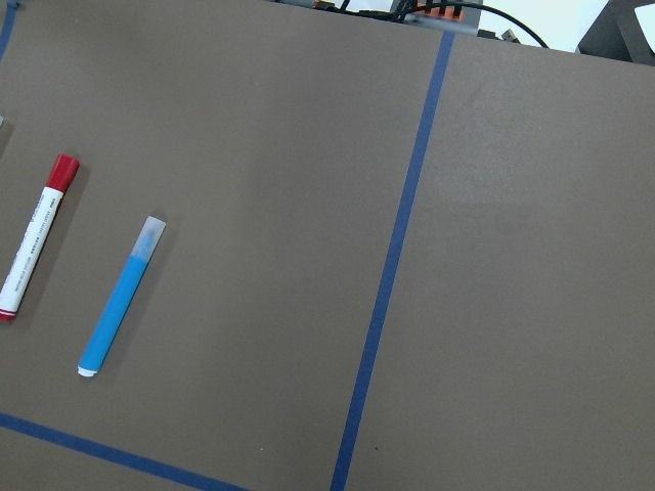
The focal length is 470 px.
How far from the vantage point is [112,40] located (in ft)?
1.423

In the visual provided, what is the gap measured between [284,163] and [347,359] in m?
0.168

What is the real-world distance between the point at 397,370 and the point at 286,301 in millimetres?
101

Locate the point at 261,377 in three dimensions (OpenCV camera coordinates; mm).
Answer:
(-51, 103, 362)

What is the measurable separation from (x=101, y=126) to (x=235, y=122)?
0.121 meters

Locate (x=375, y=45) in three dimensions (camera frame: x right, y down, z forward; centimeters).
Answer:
(4.1, -17.3, 41.1)

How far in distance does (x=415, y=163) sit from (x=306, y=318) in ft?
0.504

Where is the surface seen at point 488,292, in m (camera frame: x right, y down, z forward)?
(0.123, 0.037, 0.362)

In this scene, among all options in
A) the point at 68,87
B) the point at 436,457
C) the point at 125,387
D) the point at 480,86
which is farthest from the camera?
the point at 68,87

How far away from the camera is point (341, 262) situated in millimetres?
376

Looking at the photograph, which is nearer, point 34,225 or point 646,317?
point 646,317

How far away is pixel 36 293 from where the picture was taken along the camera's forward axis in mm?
391

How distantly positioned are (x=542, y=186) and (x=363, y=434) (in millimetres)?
237

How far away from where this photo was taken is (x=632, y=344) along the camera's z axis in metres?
0.346

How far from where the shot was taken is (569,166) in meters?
0.376

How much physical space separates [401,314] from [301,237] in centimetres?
10.0

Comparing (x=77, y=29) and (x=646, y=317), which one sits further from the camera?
(x=77, y=29)

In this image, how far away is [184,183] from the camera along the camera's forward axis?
1.312 feet

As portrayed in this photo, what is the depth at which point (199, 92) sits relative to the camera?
1.365 ft

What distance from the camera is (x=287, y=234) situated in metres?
0.384

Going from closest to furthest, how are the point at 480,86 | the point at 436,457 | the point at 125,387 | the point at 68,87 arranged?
the point at 436,457 < the point at 125,387 < the point at 480,86 < the point at 68,87

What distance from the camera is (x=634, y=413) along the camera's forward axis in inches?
13.25

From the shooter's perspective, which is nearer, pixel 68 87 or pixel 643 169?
pixel 643 169
